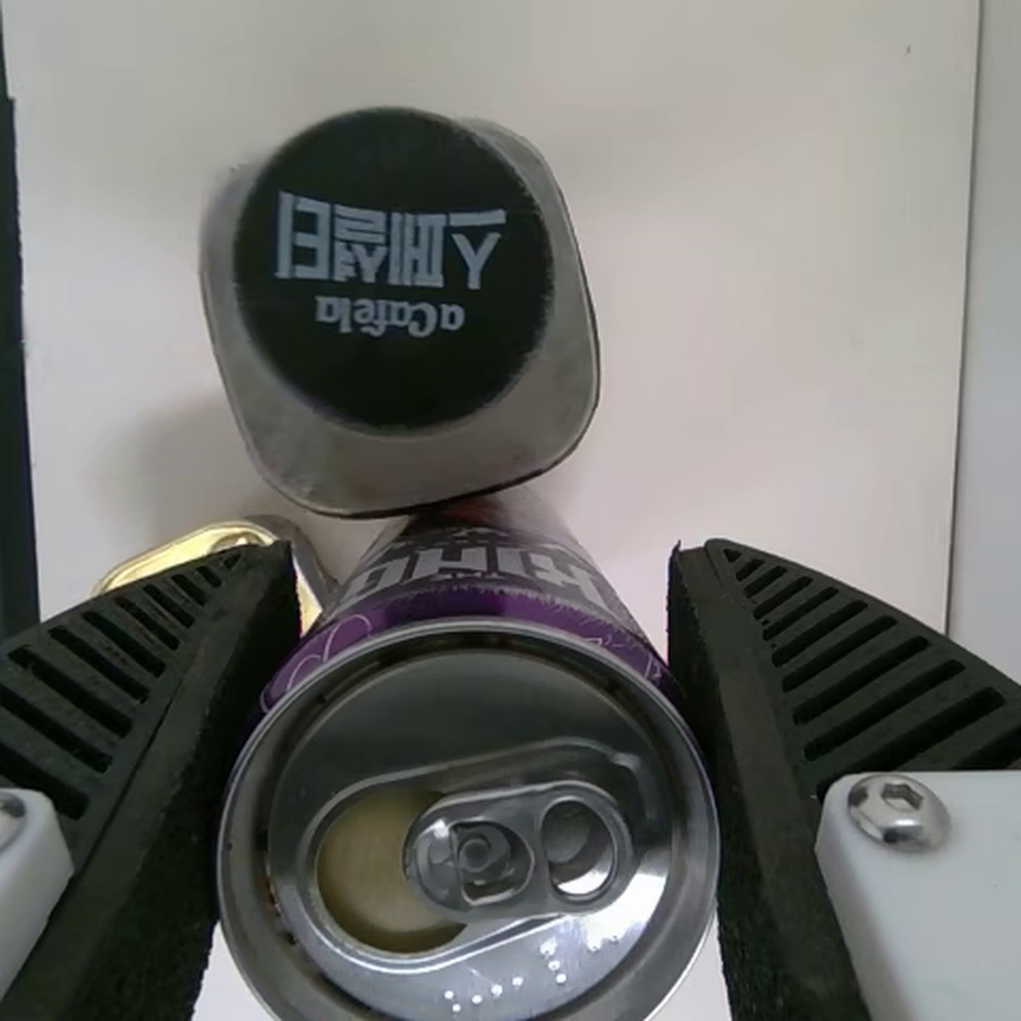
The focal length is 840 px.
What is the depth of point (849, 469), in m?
0.286
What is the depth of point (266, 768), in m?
0.088
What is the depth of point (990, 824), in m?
0.062
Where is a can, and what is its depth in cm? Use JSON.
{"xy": [471, 830], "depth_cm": 8.6}
